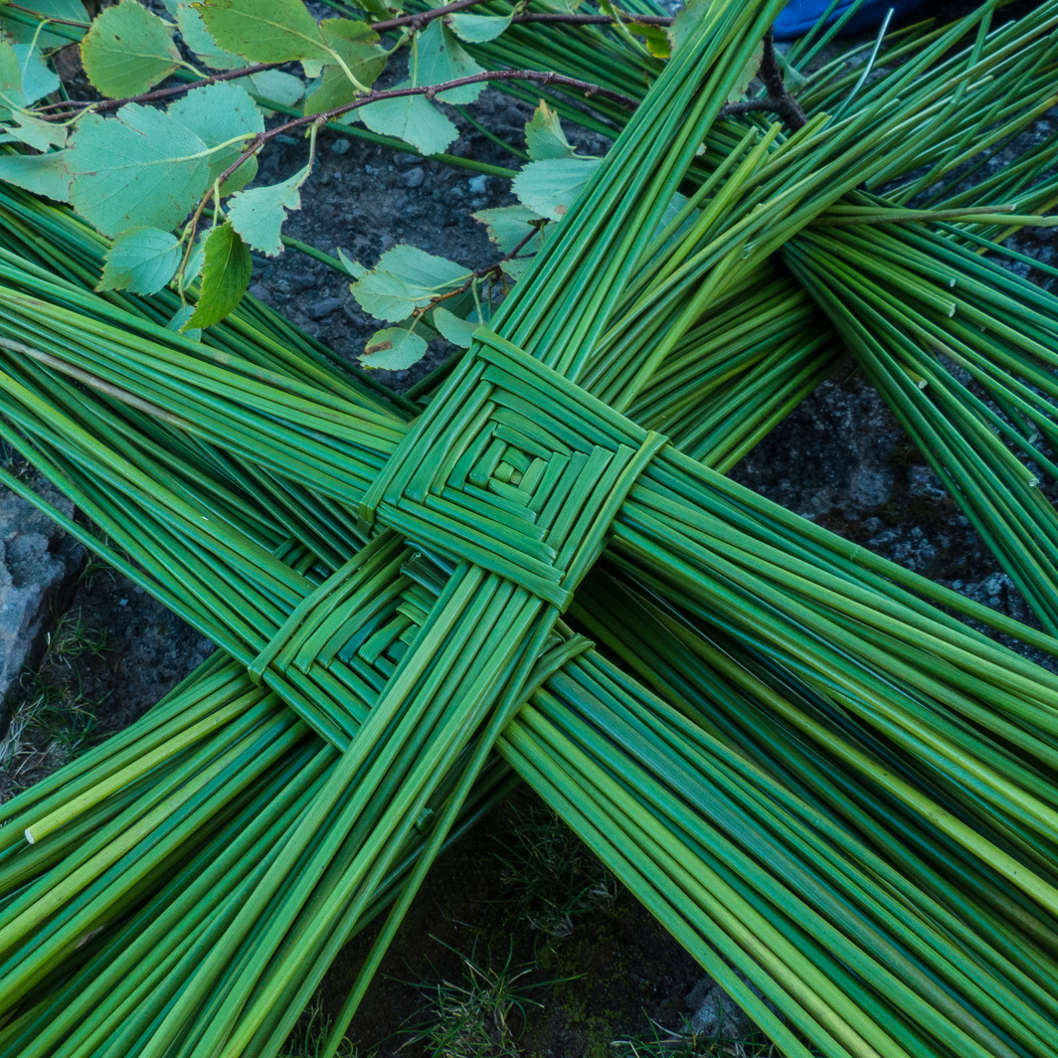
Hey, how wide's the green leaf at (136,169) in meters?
0.047 meters.
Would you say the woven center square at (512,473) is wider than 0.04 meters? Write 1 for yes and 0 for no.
1
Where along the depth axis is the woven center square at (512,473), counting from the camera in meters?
0.342 meters.
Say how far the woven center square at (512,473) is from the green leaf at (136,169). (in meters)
0.159 meters.
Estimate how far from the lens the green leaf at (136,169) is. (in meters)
0.367 meters.
